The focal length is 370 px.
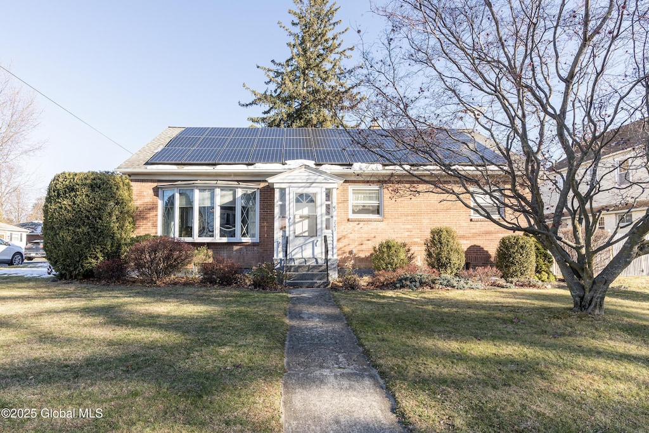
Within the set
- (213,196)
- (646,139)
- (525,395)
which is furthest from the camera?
(213,196)

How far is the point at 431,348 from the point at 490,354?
0.69m

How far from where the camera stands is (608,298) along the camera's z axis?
8.65 m

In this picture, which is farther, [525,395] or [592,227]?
[592,227]

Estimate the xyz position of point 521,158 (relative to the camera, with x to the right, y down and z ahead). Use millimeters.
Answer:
(4411, -1289, 8250)

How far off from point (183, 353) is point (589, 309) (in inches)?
257

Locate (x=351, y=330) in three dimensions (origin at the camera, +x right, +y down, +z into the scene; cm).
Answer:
(42, 179, 578)

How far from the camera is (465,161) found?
11.4 metres

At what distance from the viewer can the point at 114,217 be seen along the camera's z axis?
10969mm

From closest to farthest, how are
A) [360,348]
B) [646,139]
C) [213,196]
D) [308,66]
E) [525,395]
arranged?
[525,395] → [360,348] → [646,139] → [213,196] → [308,66]

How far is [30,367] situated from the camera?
12.7ft

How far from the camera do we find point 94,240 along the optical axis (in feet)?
35.1

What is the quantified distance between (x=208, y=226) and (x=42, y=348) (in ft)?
27.4

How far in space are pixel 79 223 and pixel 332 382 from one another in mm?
10001

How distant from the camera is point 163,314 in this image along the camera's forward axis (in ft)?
21.1

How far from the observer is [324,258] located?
1187 centimetres

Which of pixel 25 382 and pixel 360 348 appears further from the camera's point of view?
pixel 360 348

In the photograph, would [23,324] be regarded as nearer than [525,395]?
No

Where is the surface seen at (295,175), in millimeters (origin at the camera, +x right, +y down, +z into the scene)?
(-965, -1329, 12094)

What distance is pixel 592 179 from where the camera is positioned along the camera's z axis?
603 centimetres

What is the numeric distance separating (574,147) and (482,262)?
275 inches

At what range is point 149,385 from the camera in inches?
136

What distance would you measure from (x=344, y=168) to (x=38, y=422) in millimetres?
11059
